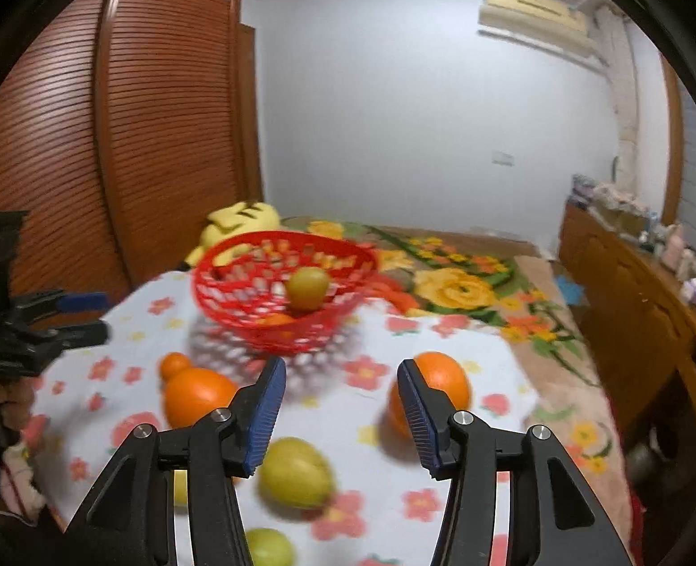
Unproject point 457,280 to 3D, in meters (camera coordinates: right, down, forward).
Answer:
(0.426, -0.011, 1.011)

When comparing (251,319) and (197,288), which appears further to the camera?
(251,319)

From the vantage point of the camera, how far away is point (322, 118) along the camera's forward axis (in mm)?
1867

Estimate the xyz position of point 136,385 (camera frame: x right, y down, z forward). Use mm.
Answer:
(-278, 132, 264)

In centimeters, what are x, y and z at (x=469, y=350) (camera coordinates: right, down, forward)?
(16.3, 8.9, 33.5)

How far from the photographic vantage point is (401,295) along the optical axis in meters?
0.924

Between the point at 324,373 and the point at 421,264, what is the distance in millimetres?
901

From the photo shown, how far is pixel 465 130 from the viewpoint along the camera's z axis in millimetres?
1619

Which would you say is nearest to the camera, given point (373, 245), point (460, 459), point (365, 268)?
point (460, 459)

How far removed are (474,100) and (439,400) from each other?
210.4cm

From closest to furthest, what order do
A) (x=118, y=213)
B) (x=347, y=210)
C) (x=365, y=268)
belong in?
1. (x=365, y=268)
2. (x=118, y=213)
3. (x=347, y=210)

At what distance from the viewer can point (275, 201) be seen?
237.4cm

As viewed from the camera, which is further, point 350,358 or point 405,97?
point 405,97

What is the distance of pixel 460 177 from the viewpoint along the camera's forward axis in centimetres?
181.9

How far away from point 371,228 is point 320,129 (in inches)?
43.20

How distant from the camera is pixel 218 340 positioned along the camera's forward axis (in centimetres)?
35.2

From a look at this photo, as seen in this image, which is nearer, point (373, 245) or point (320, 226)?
point (373, 245)

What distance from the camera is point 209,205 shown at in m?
1.073

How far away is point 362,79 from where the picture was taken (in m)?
1.620

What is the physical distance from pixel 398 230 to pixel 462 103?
3.762 feet

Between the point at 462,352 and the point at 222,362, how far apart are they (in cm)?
31.3

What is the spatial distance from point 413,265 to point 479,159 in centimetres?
122.2

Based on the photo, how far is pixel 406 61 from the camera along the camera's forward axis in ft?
4.781
